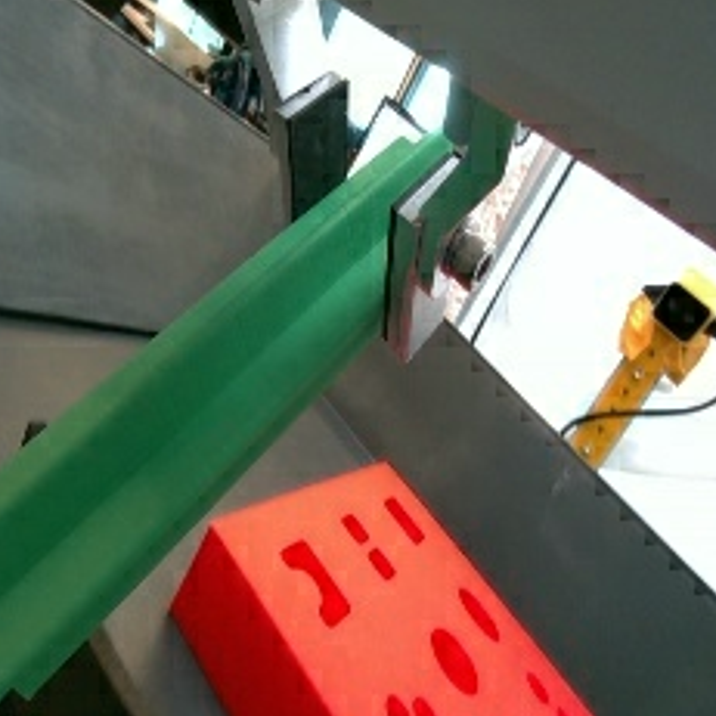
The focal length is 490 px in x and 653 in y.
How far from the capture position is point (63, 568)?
0.096 meters

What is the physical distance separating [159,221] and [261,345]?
374 mm

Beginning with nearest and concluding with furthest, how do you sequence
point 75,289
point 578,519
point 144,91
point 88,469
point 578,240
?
point 88,469, point 75,289, point 144,91, point 578,519, point 578,240

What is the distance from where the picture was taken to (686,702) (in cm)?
43.8

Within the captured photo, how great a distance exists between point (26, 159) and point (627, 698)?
0.612 metres

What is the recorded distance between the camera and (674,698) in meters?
0.441

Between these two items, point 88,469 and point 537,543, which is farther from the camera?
point 537,543

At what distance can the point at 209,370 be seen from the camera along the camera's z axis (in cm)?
11.2

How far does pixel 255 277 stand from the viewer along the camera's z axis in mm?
117

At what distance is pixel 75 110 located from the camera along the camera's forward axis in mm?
382

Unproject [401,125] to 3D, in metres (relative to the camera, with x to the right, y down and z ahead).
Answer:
(0.217, -0.878, 2.461)

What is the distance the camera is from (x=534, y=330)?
62.0cm

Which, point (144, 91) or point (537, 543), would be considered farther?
point (537, 543)

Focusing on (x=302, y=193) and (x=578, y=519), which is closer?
(x=302, y=193)

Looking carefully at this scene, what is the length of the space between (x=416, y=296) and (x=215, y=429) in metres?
0.056

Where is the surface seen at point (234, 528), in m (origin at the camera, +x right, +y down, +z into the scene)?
(-0.065, 0.067, 0.249)

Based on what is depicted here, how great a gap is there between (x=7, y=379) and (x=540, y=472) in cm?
46.9

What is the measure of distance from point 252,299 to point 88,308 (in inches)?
12.53

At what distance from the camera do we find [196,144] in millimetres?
502

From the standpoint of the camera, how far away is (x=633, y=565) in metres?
0.469

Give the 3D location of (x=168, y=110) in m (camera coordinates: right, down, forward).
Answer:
(-0.187, -0.184, 0.473)

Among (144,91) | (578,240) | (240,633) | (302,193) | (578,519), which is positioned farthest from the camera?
(578,240)

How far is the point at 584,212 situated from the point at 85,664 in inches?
23.98
